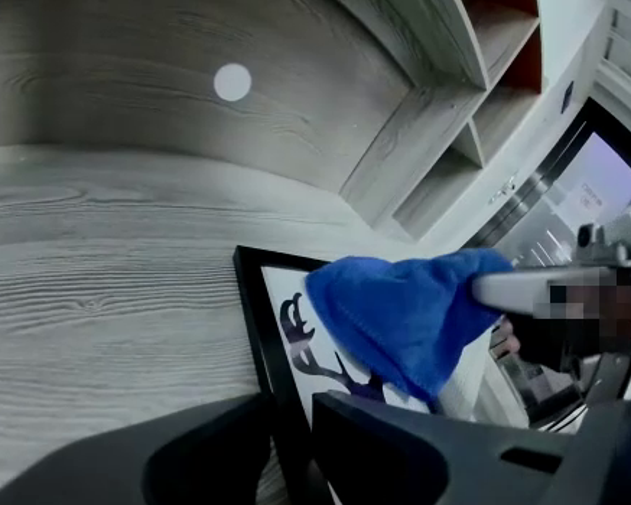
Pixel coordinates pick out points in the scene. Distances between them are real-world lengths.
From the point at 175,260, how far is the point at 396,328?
16.7 cm

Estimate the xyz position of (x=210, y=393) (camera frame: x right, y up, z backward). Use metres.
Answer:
(-0.052, -0.068, -0.085)

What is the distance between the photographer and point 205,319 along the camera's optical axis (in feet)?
0.379

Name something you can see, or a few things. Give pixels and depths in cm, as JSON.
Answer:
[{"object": "cloth", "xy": [402, 310], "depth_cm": 15.4}]

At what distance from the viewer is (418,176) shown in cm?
38.2

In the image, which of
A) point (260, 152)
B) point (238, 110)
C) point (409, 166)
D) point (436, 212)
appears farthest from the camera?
point (436, 212)

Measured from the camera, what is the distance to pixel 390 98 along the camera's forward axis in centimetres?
38.6

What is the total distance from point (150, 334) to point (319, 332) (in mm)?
102

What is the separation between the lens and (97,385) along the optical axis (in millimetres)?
57

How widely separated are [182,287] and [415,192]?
0.673 m

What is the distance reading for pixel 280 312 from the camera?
0.135 meters

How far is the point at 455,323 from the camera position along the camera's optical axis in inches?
5.90

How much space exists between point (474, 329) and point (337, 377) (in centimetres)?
11.4

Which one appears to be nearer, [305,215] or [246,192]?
[246,192]

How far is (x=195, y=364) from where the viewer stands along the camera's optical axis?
93 millimetres

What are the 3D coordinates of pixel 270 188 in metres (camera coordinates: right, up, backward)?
(-0.066, 0.098, -0.325)

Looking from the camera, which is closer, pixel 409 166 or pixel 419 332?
pixel 419 332

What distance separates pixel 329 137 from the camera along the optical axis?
1.285ft
